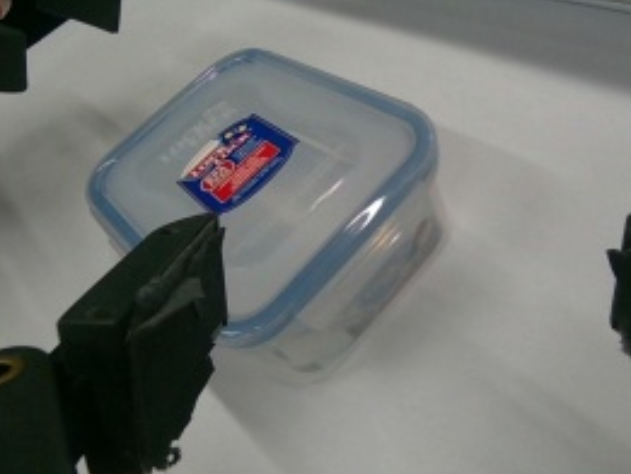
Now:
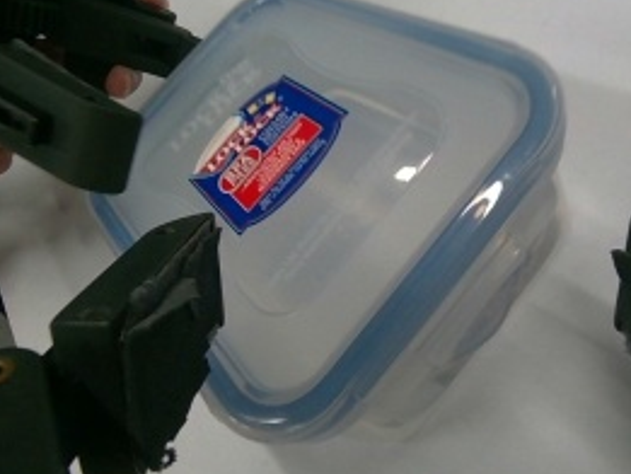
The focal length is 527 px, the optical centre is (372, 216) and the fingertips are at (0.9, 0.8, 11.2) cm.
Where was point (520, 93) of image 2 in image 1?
[411, 134]
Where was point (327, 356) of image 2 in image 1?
[272, 292]
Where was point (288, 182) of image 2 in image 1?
[254, 184]
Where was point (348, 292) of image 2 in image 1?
[289, 254]
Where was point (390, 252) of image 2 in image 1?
[316, 233]
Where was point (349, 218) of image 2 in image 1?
[293, 209]
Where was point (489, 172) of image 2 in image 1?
[382, 186]
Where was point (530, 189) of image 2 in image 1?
[409, 195]
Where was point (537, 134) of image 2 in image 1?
[416, 162]
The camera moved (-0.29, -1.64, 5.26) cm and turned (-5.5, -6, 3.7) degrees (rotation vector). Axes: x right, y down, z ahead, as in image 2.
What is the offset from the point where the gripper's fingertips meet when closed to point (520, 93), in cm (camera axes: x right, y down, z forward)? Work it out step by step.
Same point in image 1: (411, 134)
Lens distortion: small
With the camera's turn undone = (411, 134) rotated by (5.5, 6, -3.7) degrees = (461, 76)
Shift in x = 461 − 520 = -59 px
Pixels from centre = 461 − 372 = 89 px
Depth = (focal length × move right − pixels from centre × move ahead) / shift = (527 × (-0.29) − 89 × 5.26) / (-59) = (-152.83 − 468.14) / (-59) = -620.97 / (-59) = 10.5 cm
Right of the camera = (x − centre x) × depth / focal length = (520 − 372) × 10.5 / 527 = 2.9 cm
Down from the camera = (y − centre y) × depth / focal length = (93 − 216) × 10.5 / 527 = -2.5 cm
Offset = (right, down, depth) − fingertips = (2.9, -2.5, 10.5) − (0.9, 0.8, 11.2) = (2.0, -3.3, -0.7) cm
Between the fingers? no
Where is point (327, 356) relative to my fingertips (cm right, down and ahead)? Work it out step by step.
Same point in image 1: (272, 292)
Lens distortion: small
With the camera's turn undone = (272, 292) rotated by (5.5, 6, -3.7) degrees = (332, 245)
Shift in y = 245 − 356 = -111 px
Pixels from centre = 245 − 216 = 29 px
Depth = (focal length × move down − pixels from centre × move ahead) / shift = (527 × (-1.64) − 29 × 5.26) / (-111) = (-864.28 − 152.54) / (-111) = -1016.82 / (-111) = 9.2 cm
Right of the camera = (x − centre x) × depth / focal length = (327 − 372) × 9.2 / 527 = -0.8 cm
Down from the camera = (y − centre y) × depth / focal length = (356 − 216) × 9.2 / 527 = 2.4 cm
Offset = (right, down, depth) − fingertips = (-0.8, 2.4, 9.2) − (0.9, 0.8, 11.2) = (-1.7, 1.6, -2.0) cm
Between the fingers? yes
